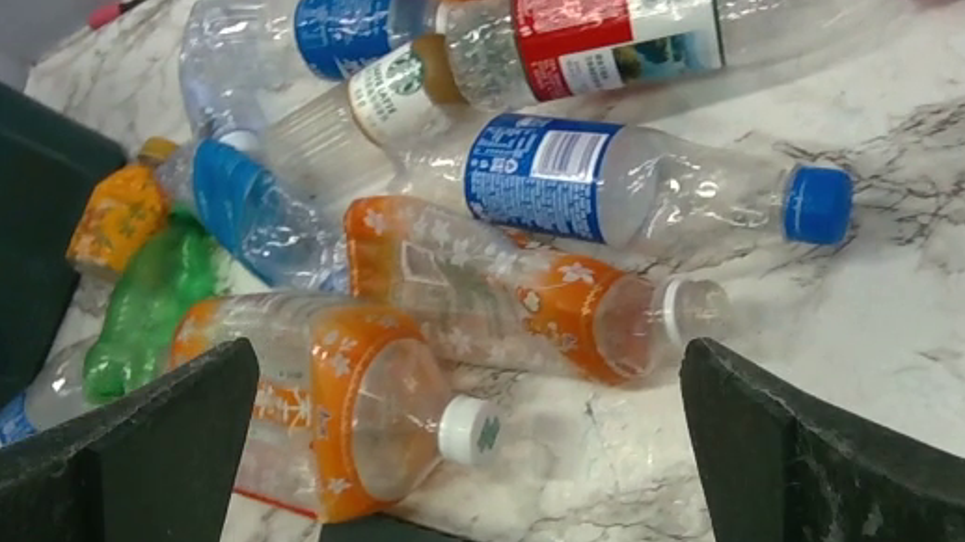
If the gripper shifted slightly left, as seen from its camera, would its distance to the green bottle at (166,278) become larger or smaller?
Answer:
smaller
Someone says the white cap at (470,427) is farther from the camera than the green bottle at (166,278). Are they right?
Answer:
no
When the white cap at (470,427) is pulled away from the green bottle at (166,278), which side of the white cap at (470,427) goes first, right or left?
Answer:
right
